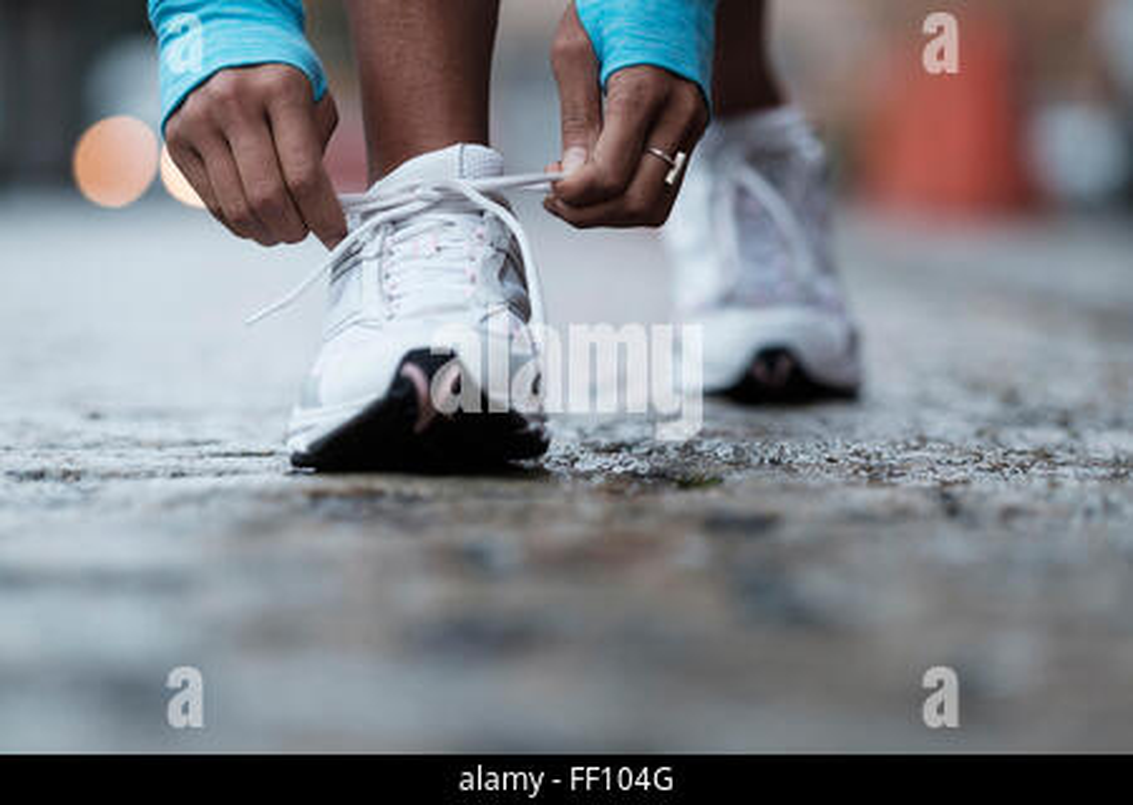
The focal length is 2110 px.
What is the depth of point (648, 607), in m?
0.644
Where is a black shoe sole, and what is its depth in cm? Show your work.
Position in the image: (431, 444)
Opposite edges: (293, 454), (545, 431)
Span in the image = sqrt((545 - 293)^2 + (454 - 431)^2) = 253 px
Physical span ≈ 9.9 cm
Distance = focal length * physical span / span in the image = 2110 * 9.9 / 253 = 82.6 cm
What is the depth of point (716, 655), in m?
0.613
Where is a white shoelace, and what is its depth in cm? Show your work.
Position in the image: (426, 220)
Opposite edges: (248, 320), (562, 177)
Span in the image = sqrt((562 - 248)^2 + (320 - 177)^2) = 345 px
Physical span ≈ 14.3 cm
Distance = focal length * physical span / span in the image = 2110 * 14.3 / 345 = 87.5 cm
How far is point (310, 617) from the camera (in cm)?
63.8
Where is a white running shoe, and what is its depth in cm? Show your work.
Position in the image: (424, 325)
Opposite edges: (391, 466), (467, 147)
Span in the image = sqrt((467 - 391)^2 + (466 - 147)^2) = 328 px
Physical span ≈ 13.0 cm
Distance = focal length * physical span / span in the image = 2110 * 13.0 / 328 = 83.6 cm
